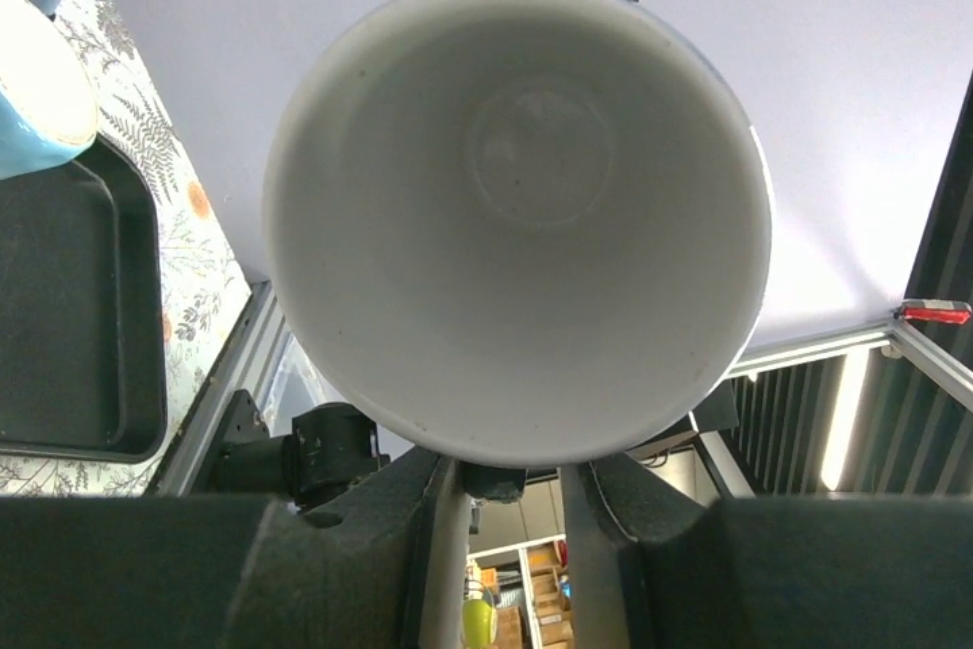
[request] Annotating this image, I draw a line starting at the light blue mug located at column 6, row 80 and ending at the gripper. Does it head left or right?
[reply] Right.
[request] If the light blue mug located at column 6, row 80 slid straight away from the gripper, which way would it move across this image, right or left?
[reply] Left.
